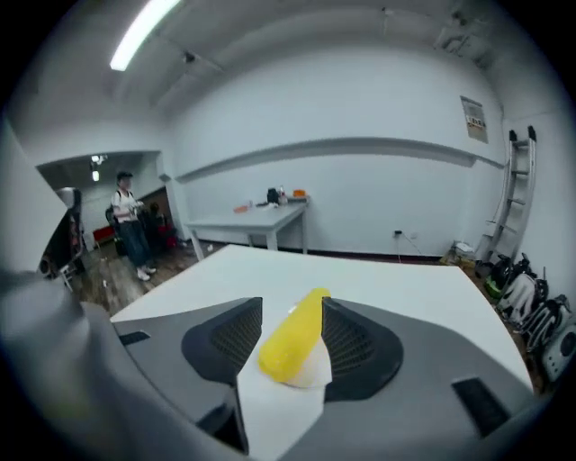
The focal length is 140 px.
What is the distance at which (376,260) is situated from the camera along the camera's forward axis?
64.13 inches

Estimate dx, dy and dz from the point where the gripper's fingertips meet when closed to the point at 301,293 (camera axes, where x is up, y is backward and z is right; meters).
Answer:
(-0.095, -0.201, 0.037)

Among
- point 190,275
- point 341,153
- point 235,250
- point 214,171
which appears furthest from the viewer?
point 214,171

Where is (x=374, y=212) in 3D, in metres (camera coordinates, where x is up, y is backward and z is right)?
(0.220, -1.472, 1.037)

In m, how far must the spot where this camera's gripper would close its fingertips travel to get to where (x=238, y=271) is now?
0.337

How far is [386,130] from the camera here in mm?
1043

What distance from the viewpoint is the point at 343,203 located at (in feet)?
5.144

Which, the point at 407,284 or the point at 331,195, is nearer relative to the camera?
the point at 407,284

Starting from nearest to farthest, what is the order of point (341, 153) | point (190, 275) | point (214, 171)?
point (190, 275) < point (341, 153) < point (214, 171)

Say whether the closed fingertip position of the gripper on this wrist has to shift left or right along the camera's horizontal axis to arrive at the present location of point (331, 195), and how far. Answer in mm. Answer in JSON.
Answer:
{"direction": "right", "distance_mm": 531}

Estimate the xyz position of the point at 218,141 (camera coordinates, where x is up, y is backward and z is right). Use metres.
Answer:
(1.366, -1.725, -1.072)

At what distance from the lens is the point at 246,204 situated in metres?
1.692

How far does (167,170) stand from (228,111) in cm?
178.5

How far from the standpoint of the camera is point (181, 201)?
2.445 m

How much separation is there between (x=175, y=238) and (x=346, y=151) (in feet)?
11.757

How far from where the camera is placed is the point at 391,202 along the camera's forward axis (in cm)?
135.7

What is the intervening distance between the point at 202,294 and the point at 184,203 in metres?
3.091

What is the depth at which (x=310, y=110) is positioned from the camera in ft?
4.019

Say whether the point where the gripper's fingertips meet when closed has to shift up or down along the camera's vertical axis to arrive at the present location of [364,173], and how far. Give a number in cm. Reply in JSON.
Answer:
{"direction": "up", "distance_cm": 71.3}

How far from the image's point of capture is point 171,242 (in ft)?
8.080

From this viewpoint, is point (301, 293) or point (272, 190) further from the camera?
point (272, 190)

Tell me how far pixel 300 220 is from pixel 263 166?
2.944 ft

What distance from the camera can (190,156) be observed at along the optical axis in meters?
1.993

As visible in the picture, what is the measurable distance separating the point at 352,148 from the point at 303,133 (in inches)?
22.58

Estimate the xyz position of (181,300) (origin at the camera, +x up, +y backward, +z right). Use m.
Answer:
(-0.187, -0.289, -0.290)

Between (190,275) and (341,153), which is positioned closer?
(190,275)

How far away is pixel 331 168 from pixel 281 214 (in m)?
0.902
